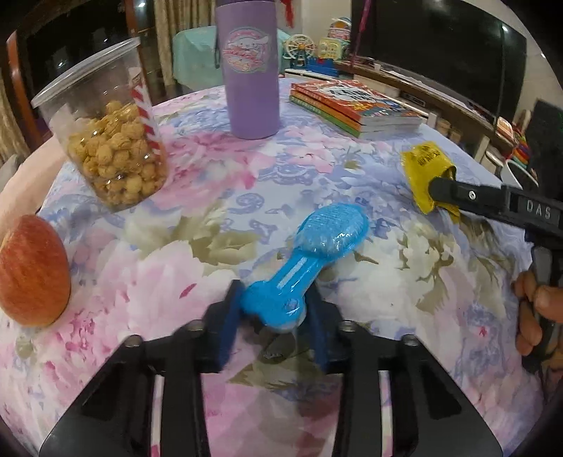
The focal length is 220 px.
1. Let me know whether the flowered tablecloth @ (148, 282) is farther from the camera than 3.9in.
Yes.
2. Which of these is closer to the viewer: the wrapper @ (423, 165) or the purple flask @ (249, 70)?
The wrapper.
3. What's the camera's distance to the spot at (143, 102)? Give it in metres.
~0.129m.
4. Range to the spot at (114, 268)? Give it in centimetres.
~13.3cm.
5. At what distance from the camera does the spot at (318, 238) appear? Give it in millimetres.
~121mm.
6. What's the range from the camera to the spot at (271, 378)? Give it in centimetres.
~8.9cm.
